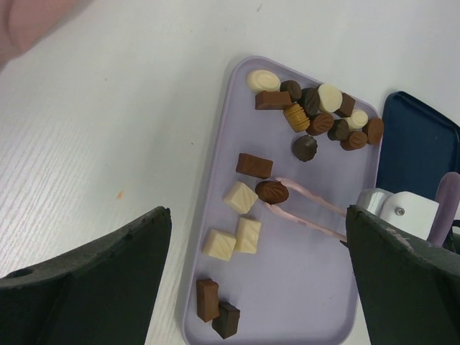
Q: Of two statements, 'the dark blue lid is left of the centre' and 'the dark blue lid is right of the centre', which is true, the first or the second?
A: the second
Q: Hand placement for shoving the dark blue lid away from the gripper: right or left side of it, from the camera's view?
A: left
